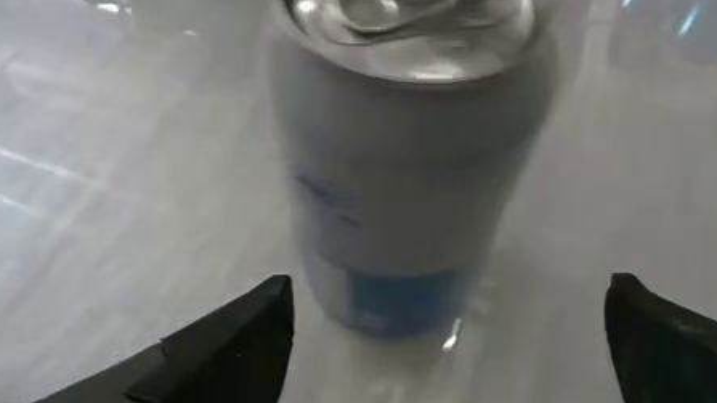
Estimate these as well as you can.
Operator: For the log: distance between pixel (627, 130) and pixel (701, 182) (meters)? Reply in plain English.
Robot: The estimated distance from pixel (701, 182) to pixel (627, 130) is 0.042 m.
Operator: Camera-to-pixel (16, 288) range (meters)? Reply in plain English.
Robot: Relative to the camera, pixel (16, 288) sits at a depth of 0.208 m.
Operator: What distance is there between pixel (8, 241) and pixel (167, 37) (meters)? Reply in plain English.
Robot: The straight-line distance between pixel (8, 241) and pixel (167, 37) is 0.125 m.
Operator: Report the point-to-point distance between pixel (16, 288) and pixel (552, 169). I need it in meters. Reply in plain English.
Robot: distance from pixel (16, 288) to pixel (552, 169) is roughly 0.227 m
